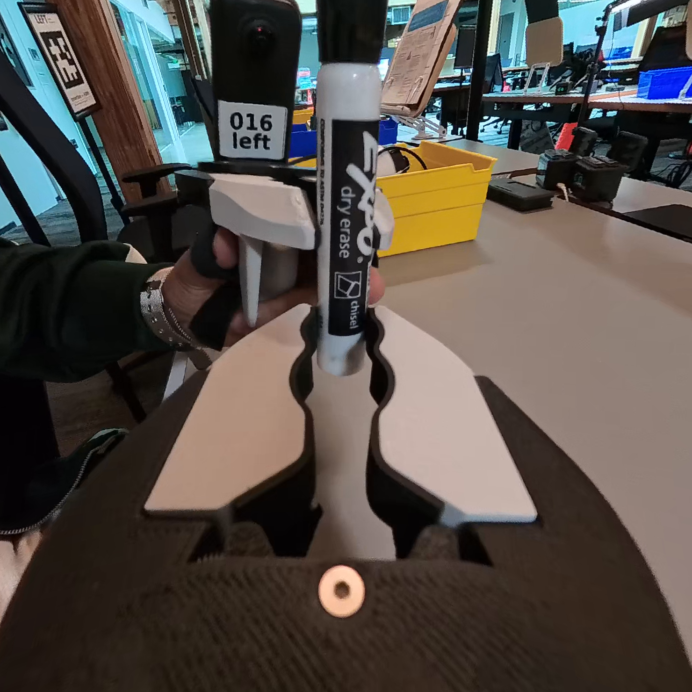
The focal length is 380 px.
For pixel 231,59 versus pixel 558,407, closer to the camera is pixel 231,59.
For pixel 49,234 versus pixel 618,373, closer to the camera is pixel 618,373.
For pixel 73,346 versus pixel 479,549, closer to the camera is pixel 479,549.
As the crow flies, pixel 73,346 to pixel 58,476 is 111 millimeters.
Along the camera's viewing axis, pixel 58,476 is 309 millimeters out.
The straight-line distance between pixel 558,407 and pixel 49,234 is 4386 millimeters.
